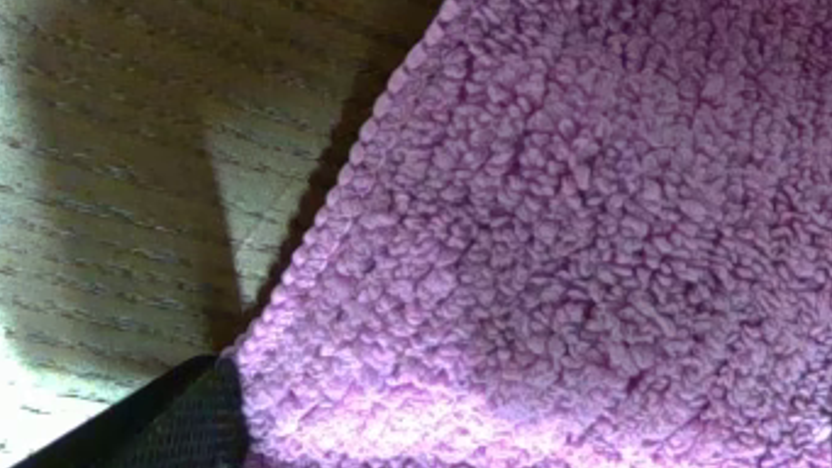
To line up with the purple cloth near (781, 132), the gripper must shift right.
Measured along the approach axis, the fingertips are short of the purple cloth by eighteen millimetres.
To face the purple cloth head-on, the arm should shift in its camera frame up.
